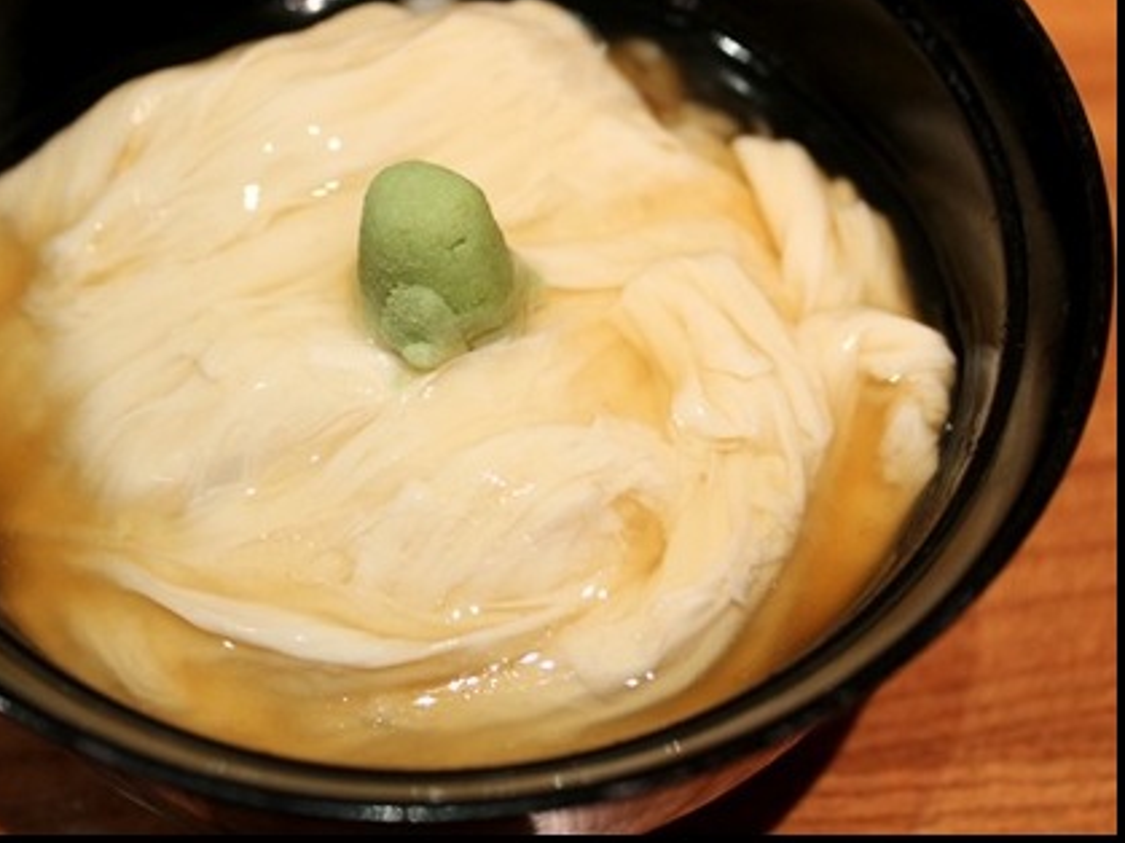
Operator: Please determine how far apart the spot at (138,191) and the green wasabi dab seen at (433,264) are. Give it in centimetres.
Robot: Somewhere around 4.4 centimeters.
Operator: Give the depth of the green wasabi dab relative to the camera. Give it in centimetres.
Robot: Roughly 22.9 centimeters from the viewpoint.
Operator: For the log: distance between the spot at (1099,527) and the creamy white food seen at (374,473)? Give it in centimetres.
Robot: It's about 8.2 centimeters.
